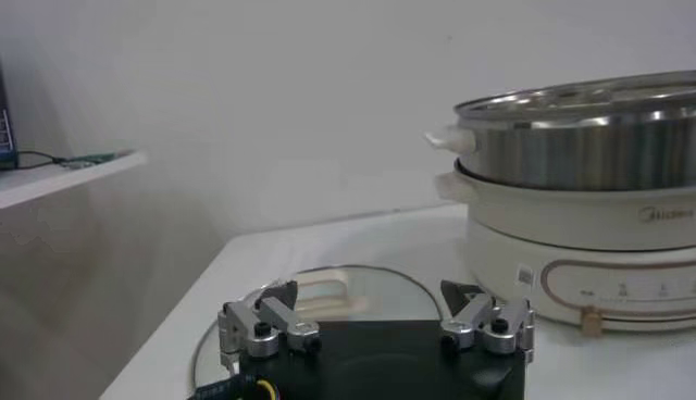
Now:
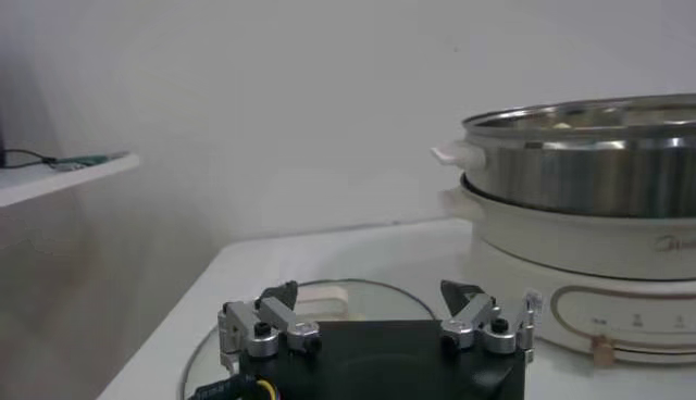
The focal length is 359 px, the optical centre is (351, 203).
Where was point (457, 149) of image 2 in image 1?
[448, 133]
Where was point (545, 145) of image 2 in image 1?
[532, 124]
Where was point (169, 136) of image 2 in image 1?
[171, 132]
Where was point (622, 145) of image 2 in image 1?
[605, 121]
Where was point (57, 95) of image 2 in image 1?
[62, 95]
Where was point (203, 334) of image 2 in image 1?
[212, 319]
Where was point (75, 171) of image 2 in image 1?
[83, 169]
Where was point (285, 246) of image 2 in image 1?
[288, 236]
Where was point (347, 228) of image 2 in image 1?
[348, 218]
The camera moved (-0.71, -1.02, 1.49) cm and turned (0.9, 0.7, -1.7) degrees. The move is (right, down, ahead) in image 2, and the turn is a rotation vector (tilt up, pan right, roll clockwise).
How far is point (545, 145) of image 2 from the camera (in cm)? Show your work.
Match in image 1: (532, 124)
Lens distortion: small
Without the rotation = (532, 124) rotated by (-0.9, -0.7, 1.7) degrees = (528, 136)
Shift in x = 528 - 545 = -17 px
Pixels from centre = 528 - 351 = 177 px
Depth = (focal length × move right - pixels from centre × move ahead) / shift = (359 × (-0.71) - 177 × 1.49) / (-17) = (-254.89 - 263.73) / (-17) = -518.62 / (-17) = 30.5 cm
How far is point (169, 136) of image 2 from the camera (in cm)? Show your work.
Match in image 1: (171, 132)
Lens distortion: small
Without the rotation = (171, 132) rotated by (-0.9, -0.7, 1.7) degrees = (168, 132)
Shift in y = 132 - 136 = -4 px, too small to triangulate
Depth ≈ 69.6 cm
